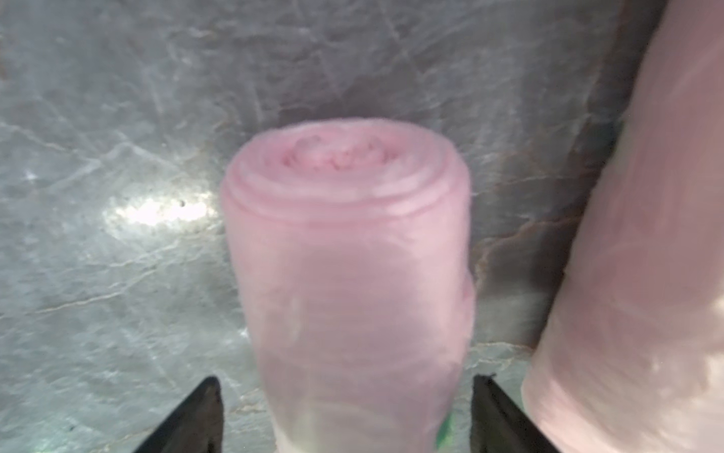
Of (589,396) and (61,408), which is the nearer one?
(589,396)

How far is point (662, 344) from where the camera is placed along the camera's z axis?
79 millimetres

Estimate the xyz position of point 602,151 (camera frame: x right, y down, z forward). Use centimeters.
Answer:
(6.6, -1.9, 9.6)

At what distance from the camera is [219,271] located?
98 mm

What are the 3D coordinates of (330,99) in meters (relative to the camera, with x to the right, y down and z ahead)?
(-0.008, -0.028, 0.079)

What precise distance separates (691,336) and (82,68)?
0.138m

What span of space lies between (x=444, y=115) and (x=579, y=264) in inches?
2.07

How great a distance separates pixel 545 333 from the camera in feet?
0.385

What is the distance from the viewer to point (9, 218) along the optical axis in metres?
0.082

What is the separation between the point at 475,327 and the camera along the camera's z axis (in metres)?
0.125

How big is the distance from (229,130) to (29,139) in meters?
0.046

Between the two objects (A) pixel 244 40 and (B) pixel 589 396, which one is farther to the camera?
(B) pixel 589 396

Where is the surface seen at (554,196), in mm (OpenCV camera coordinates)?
(55, -8, 101)

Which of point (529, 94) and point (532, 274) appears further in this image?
point (532, 274)

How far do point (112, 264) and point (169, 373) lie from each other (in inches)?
1.75

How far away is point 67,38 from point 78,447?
0.141 meters

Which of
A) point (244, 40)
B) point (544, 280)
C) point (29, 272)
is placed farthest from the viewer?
point (544, 280)

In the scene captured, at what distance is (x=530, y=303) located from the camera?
122mm

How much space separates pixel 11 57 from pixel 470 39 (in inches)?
3.90

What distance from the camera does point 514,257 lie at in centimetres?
11.1

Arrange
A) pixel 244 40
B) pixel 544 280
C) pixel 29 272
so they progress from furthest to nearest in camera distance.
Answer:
pixel 544 280, pixel 29 272, pixel 244 40

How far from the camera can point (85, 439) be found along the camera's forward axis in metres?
0.128

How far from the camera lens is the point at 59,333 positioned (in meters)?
0.102
